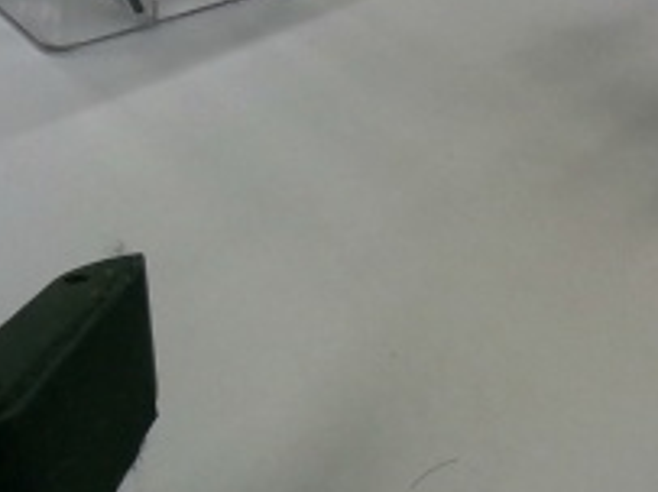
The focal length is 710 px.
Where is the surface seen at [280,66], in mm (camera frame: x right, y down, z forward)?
(-18, -69, 271)

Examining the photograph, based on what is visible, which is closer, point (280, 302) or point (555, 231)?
point (280, 302)

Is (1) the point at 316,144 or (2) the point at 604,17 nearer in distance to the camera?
(1) the point at 316,144

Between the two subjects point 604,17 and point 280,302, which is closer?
point 280,302

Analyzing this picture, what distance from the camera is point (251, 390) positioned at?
0.17 m

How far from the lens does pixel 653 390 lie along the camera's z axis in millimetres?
197

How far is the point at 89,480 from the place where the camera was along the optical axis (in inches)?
3.10

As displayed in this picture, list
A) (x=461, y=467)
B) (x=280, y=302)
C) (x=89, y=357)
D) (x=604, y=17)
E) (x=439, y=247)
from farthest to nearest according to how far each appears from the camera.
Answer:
(x=604, y=17), (x=439, y=247), (x=280, y=302), (x=461, y=467), (x=89, y=357)

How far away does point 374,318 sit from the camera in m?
0.20

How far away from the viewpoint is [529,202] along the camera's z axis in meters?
0.24

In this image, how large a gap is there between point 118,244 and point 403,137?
0.11 meters

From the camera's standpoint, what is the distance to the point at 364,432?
0.561ft

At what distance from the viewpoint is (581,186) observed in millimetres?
258

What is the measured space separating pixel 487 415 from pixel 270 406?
0.184 feet

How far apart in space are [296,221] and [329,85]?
0.08 metres

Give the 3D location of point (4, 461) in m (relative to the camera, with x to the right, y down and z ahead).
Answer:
(-0.029, 0.019, 0.063)

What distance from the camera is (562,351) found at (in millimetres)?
201

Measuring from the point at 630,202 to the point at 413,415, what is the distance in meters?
0.14

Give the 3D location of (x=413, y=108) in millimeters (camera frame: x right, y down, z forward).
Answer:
(33, -53, 270)

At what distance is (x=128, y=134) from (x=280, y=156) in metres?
0.05

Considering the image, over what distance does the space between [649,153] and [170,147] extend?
0.19 meters

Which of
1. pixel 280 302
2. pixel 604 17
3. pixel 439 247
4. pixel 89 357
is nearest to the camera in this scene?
pixel 89 357

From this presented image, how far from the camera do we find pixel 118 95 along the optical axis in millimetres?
240
